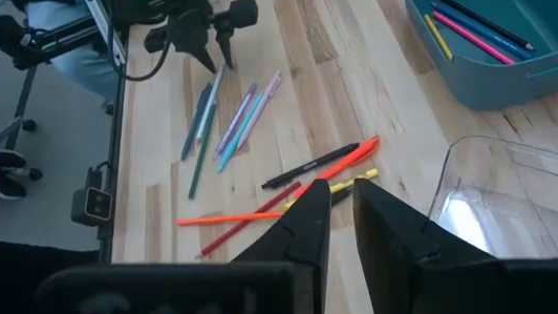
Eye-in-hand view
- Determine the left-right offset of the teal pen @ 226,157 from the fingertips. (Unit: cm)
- Should be 13.2 cm to the left.
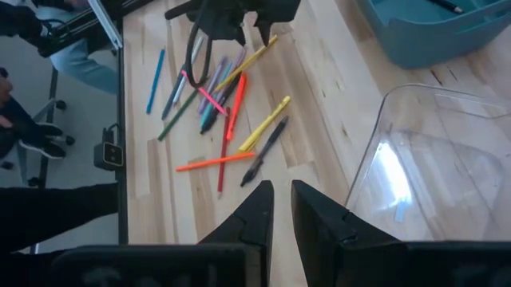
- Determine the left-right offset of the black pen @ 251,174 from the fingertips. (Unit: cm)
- Should be 2.0 cm to the left.
